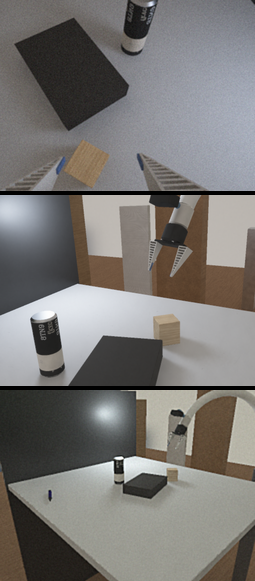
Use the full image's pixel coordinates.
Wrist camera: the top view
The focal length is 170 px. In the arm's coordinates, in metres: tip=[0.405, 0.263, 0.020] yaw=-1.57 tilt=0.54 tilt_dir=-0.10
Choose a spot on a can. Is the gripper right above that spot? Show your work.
Can: pixel (137, 25)
Spot straight below the gripper: (101, 164)
Offset right in the picture ≈ 0.072 m
Offset up in the picture ≈ 0.245 m
Picture right, in the arm's axes = (cos(yaw), sin(yaw)) = (cos(-1.57), sin(-1.57)) = (0.001, -1.000)
Picture up, in the arm's axes = (-sin(yaw), cos(yaw)) = (1.000, 0.001)
Move = offset right × picture right + offset up × picture up = 0.072 × (0.001, -1.000) + 0.245 × (1.000, 0.001) = (0.245, -0.072) m
Target = tip + move = (0.405, 0.263) + (0.245, -0.072) = (0.650, 0.191) m
Distance to move = √(0.245² + (-0.072)²) = 0.255 m
Lined up (within 0.02 m)? 0.255 ≥ 0.02, so no
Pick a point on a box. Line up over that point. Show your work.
Box: pixel (72, 72)
Spot straight below the gripper: (101, 164)
Offset right in the picture ≈ -0.054 m
Offset up in the picture ≈ 0.174 m
Picture right, in the arm's axes = (cos(yaw), sin(yaw)) = (cos(-1.57), sin(-1.57)) = (0.001, -1.000)
Picture up, in the arm's axes = (-sin(yaw), cos(yaw)) = (1.000, 0.001)
Move = offset right × picture right + offset up × picture up = -0.054 × (0.001, -1.000) + 0.174 × (1.000, 0.001) = (0.174, 0.054) m
Target = tip + move = (0.405, 0.263) + (0.174, 0.054) = (0.579, 0.317) m
Distance to move = √(0.174² + 0.054²) = 0.182 m
Lined up already (within 0.02 m)? 0.182 ≥ 0.02, so no
